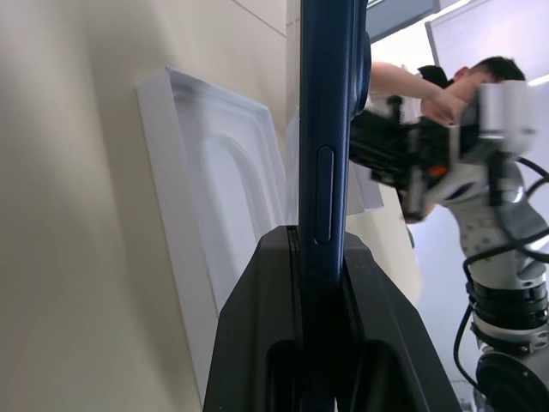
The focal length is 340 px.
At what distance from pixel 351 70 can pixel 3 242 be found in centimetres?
11.0

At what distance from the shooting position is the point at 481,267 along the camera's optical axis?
29.4 cm

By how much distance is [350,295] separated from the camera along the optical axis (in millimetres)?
67

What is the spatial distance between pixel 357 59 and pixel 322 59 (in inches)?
0.43

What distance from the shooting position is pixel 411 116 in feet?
0.873

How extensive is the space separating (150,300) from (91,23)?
0.123 meters

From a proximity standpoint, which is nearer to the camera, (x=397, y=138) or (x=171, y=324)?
(x=171, y=324)

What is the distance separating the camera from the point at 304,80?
0.064 metres

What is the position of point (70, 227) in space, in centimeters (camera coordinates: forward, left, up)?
(11.9, 7.3, -0.7)

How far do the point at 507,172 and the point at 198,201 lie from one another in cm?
19.2

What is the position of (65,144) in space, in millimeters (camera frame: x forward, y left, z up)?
(124, 78, 24)

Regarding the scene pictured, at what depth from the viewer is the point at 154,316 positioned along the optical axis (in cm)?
14.2

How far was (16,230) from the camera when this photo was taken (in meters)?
0.104

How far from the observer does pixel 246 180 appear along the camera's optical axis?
0.724ft

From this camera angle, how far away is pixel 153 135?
16.0 cm

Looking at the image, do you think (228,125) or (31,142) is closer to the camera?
(31,142)

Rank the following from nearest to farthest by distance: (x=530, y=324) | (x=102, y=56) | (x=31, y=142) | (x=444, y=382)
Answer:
(x=444, y=382) < (x=31, y=142) < (x=102, y=56) < (x=530, y=324)

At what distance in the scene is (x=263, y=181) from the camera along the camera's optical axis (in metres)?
0.238

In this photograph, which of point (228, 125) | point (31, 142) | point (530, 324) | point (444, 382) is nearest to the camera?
point (444, 382)

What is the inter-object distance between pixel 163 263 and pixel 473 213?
0.250 metres

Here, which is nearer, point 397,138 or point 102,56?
point 102,56

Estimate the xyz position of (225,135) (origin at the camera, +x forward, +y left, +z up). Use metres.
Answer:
(0.209, 0.030, 0.045)

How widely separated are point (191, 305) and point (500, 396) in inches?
13.08
